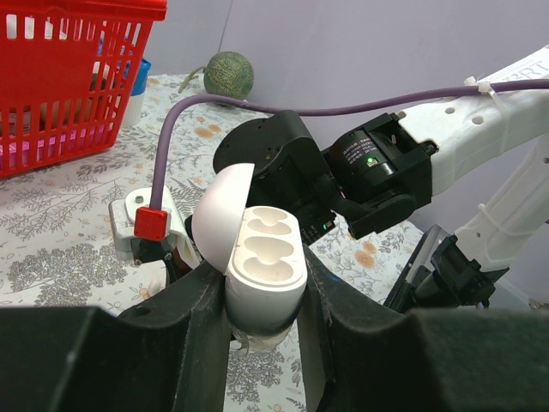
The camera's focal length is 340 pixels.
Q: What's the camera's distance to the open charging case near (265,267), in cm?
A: Estimated at 10.0 centimetres.
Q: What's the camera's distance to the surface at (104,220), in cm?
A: Estimated at 43.9 centimetres.
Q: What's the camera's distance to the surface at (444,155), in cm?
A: Estimated at 25.2 centimetres.
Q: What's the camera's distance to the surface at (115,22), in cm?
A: Estimated at 38.4 centimetres.
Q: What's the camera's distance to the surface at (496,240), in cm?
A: Estimated at 42.0 centimetres.
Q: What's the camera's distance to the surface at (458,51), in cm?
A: Estimated at 64.6 centimetres.
